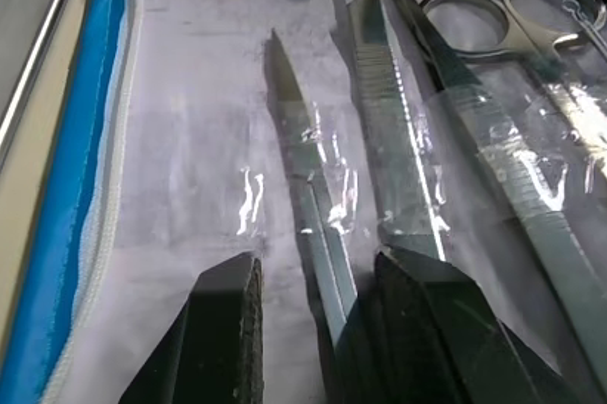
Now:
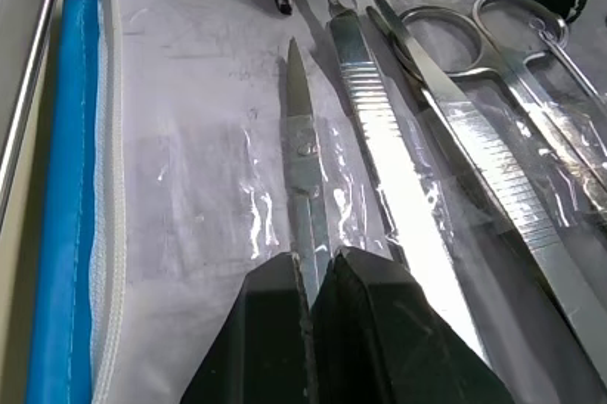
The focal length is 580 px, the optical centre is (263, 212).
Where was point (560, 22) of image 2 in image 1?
[600, 7]
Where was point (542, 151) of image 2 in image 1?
[562, 133]
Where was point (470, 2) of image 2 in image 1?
out of view
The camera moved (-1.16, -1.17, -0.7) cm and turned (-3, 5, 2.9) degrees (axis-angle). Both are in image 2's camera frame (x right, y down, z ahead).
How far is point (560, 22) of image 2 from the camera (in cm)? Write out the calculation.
In image 1: (600, 7)
Lens distortion: small
Without the rotation = (600, 7) rotated by (3, -5, -2.9) degrees = (530, -33)
Disparity in y = -33 - 22 = -55 px
Pixels from centre = -33 - 212 = -245 px
Depth = (focal length * move down - pixels from centre * move ahead) / disparity = (580 * (-1.17) - (-245) * (-0.7)) / (-55) = (-678.6 - 171.5) / (-55) = -850.1 / (-55) = 15.5 cm
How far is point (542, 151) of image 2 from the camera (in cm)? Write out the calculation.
In image 1: (562, 133)
Lens distortion: small
Without the rotation = (562, 133) rotated by (3, -5, -2.9) degrees = (498, 92)
Disparity in y = 92 - 151 = -59 px
Pixels from centre = 92 - 212 = -120 px
Depth = (focal length * move down - pixels from centre * move ahead) / disparity = (580 * (-1.17) - (-120) * (-0.7)) / (-59) = (-678.6 - 84) / (-59) = -762.6 / (-59) = 12.9 cm
